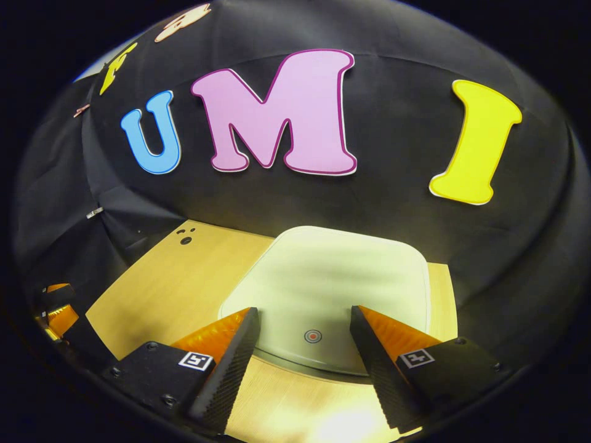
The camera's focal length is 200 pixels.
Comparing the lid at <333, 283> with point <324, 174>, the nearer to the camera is the lid at <333, 283>.
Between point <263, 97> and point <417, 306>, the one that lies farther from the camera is point <263, 97>.
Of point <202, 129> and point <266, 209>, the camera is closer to point <202, 129>.
